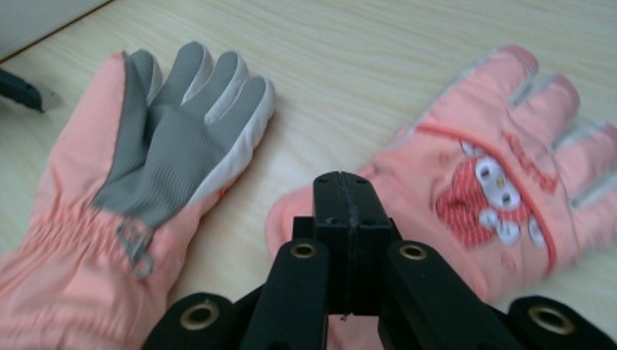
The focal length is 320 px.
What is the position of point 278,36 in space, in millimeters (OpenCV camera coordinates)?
(-26, -119, 276)

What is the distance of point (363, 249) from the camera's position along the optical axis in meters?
0.08

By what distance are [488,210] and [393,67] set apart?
141mm

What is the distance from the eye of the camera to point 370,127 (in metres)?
0.21

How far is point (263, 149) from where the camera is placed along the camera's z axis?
0.703ft

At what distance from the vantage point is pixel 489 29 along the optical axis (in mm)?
253

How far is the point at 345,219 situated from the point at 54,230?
0.15 m

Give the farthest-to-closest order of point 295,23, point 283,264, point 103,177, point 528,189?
point 295,23 > point 103,177 > point 528,189 > point 283,264

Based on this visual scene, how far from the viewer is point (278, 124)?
8.83 inches

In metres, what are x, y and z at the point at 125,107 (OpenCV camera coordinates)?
(-0.106, -0.039, 0.185)

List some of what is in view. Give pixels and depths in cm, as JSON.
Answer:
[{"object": "palm-up glove", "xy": [152, 155], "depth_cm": 17.6}, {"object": "character glove", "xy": [483, 189], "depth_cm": 14.3}]

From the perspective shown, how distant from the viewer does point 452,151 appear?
15.0cm

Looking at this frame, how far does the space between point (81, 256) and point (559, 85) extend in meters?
0.25

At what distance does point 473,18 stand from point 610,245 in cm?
19.3

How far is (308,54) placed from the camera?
0.26m

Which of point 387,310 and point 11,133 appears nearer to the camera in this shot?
point 387,310

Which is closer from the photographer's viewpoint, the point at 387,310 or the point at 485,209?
the point at 387,310

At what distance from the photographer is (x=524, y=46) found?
0.786 ft
